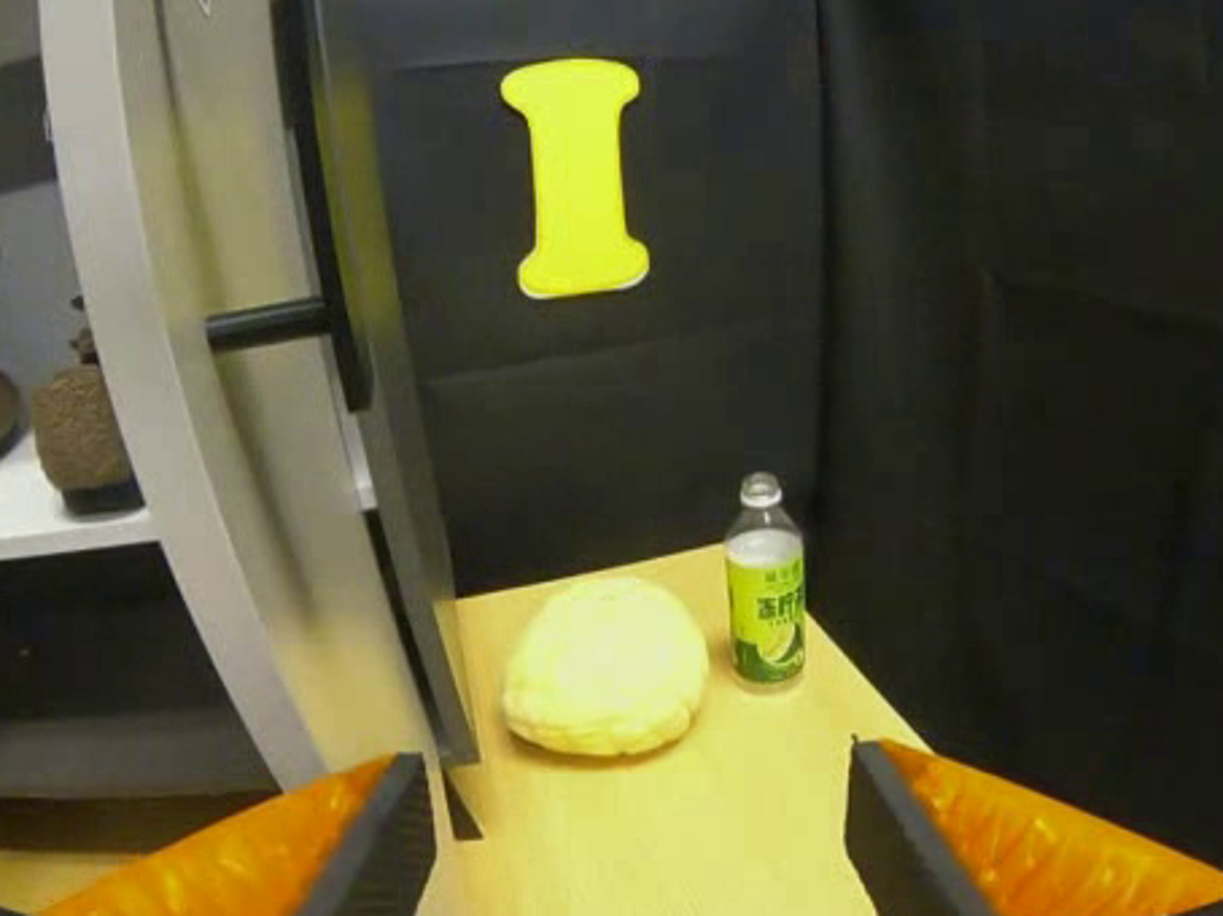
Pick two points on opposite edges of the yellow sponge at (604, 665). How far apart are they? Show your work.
Actual size ≈ 16.4 cm
Opposite edges: (515, 652), (704, 681)
Apparent size = √((704 − 515)² + (681 − 652)²) = 191 px
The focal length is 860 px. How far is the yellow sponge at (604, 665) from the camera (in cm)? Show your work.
Depth = focal length × actual size / apparent size = 860 × 16.4 / 191 = 73.8 cm
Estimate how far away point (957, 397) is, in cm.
104.9
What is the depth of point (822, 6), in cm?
109.3
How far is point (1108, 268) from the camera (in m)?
0.779
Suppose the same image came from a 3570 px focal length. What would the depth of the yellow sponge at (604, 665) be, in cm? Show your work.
Depth = focal length × actual size / apparent size = 3570 × 16.4 / 191 = 306.5 cm
